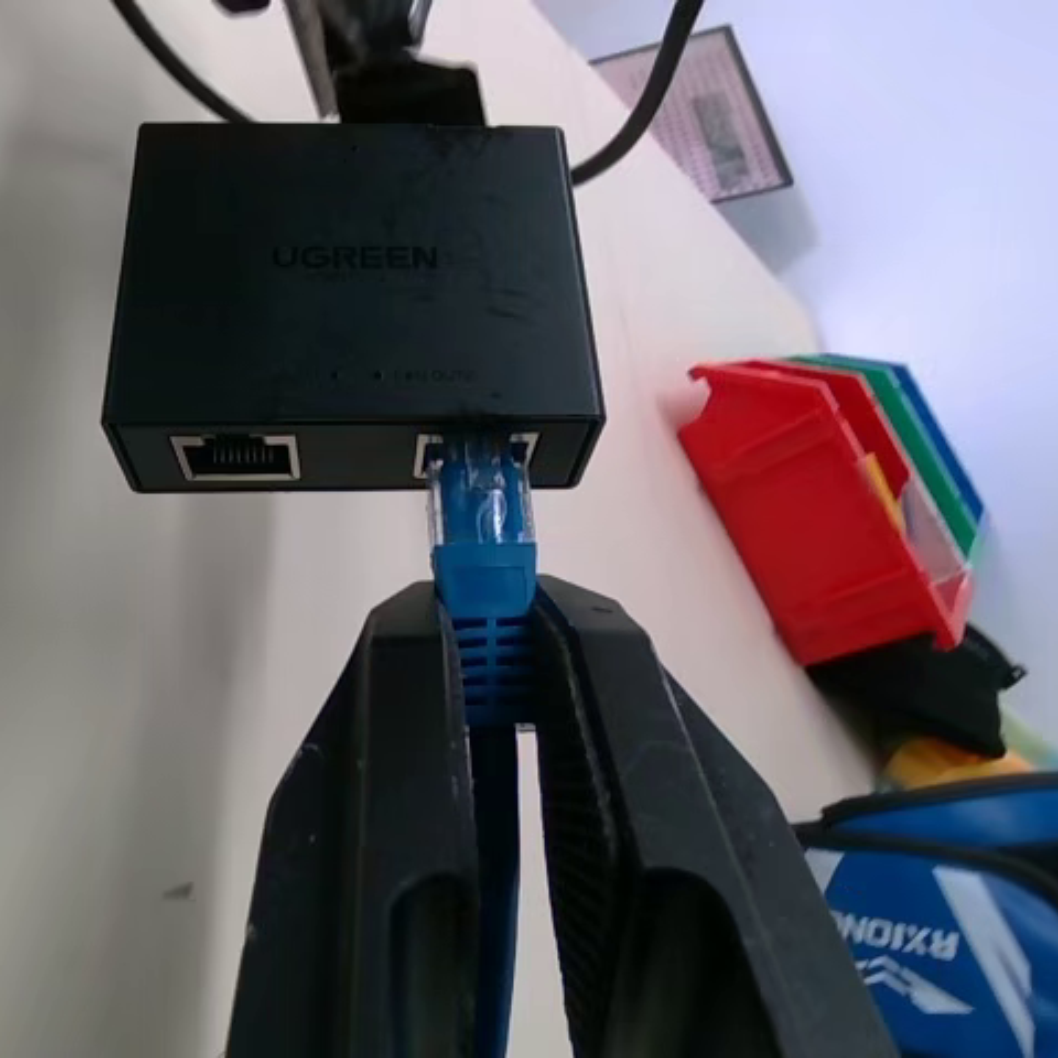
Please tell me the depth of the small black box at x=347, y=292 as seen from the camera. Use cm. 11.1 cm
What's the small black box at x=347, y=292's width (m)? 0.059 m
